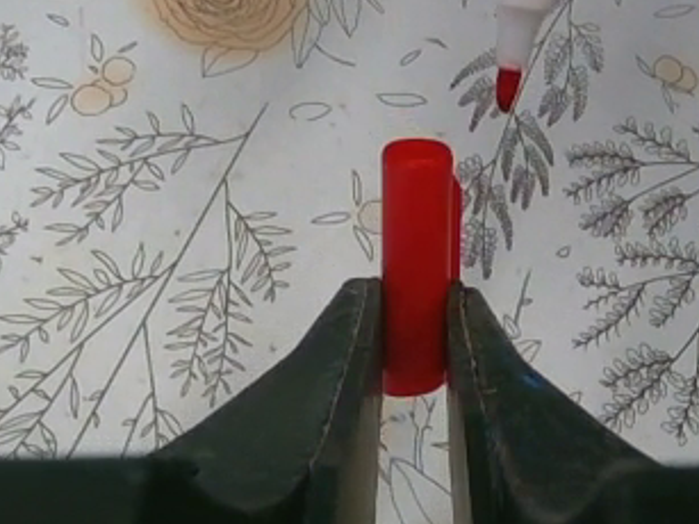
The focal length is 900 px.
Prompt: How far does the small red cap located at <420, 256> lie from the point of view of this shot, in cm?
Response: It's roughly 13.7 cm from the lens.

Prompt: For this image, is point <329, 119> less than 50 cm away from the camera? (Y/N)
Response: Y.

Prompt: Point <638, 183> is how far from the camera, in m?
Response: Point <638, 183> sits about 0.234 m away.

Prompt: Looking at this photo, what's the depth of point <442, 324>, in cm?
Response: Close to 14.2 cm.

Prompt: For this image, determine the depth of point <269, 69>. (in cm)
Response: Estimated at 23.4 cm.

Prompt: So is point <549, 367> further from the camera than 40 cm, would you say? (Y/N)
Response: N.

